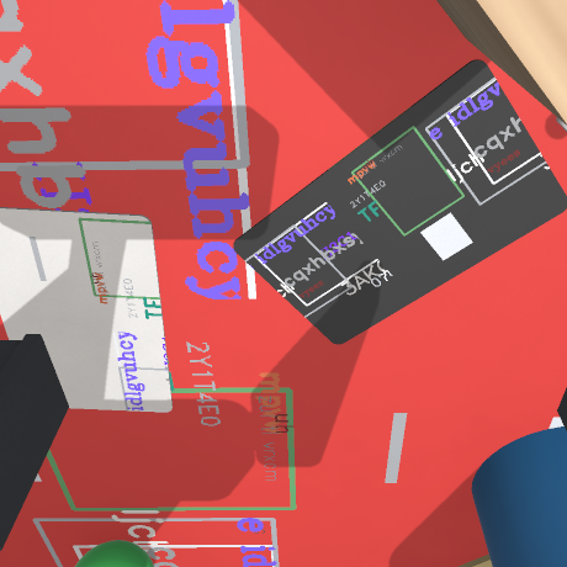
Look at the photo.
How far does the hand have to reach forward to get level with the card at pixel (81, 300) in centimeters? 7.8
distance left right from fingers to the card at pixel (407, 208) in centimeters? 2.8 to the right
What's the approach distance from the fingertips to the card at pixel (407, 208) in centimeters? 8.0
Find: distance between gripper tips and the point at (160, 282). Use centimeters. 10.2
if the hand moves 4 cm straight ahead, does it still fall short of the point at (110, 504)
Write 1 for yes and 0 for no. 1
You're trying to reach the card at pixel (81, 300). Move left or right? left
